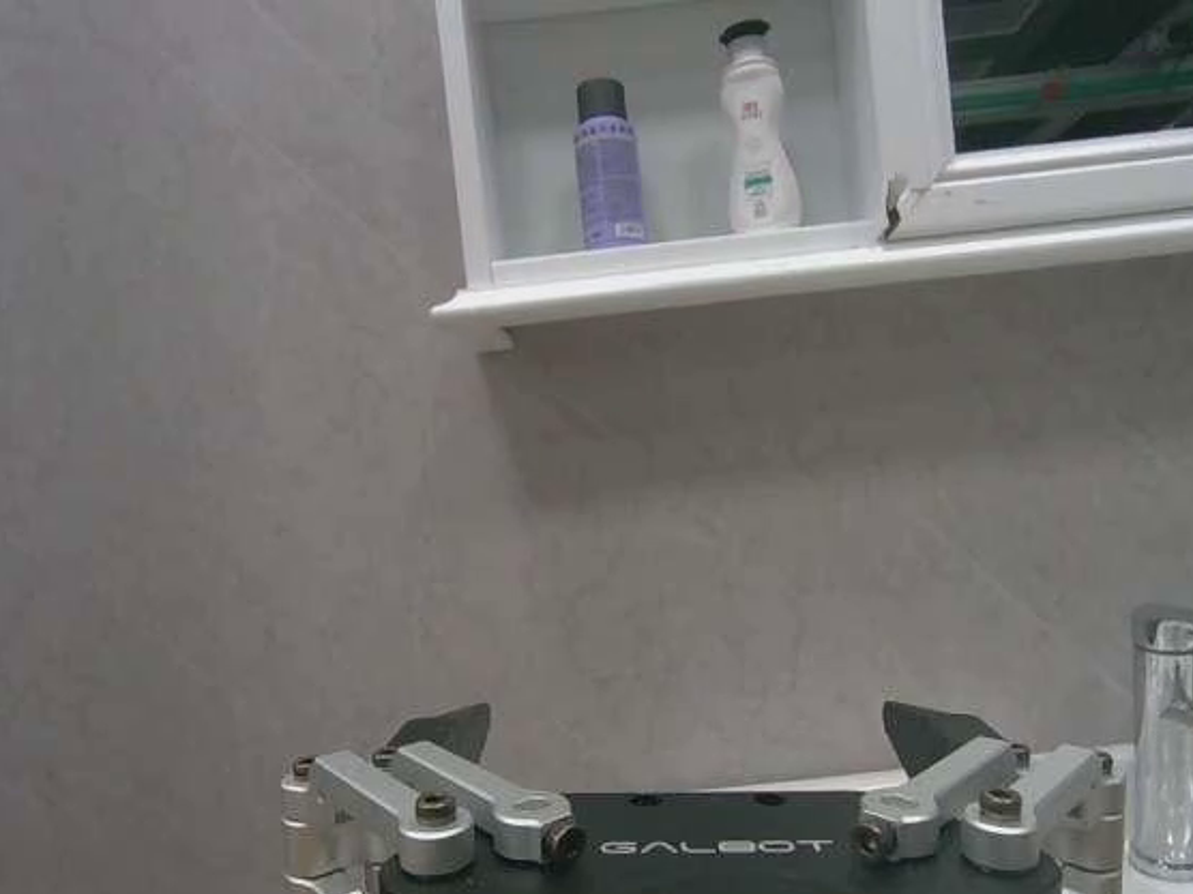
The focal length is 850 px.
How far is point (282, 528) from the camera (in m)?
0.675
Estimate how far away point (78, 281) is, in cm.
66.4
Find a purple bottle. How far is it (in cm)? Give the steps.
Location: (610, 161)
Edges: (596, 81), (617, 244)
Apparent size = √((617 - 596)² + (244 - 81)²) = 164 px
Actual size ≈ 11.0 cm
Distance = focal length × actual size / apparent size = 850 × 11.0 / 164 = 57.0 cm
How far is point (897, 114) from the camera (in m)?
0.535
